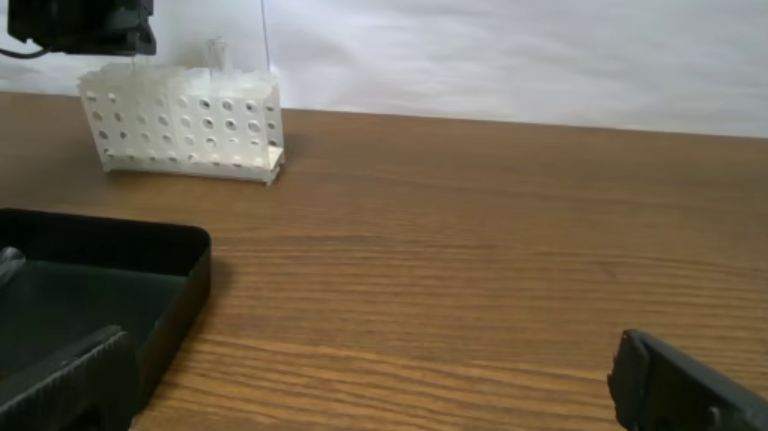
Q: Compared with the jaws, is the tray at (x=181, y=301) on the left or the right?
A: left
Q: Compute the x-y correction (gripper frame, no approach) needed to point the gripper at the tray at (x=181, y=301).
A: left by 0.118 m and down by 0.114 m
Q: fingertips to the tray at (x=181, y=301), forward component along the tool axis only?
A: 0.156 m
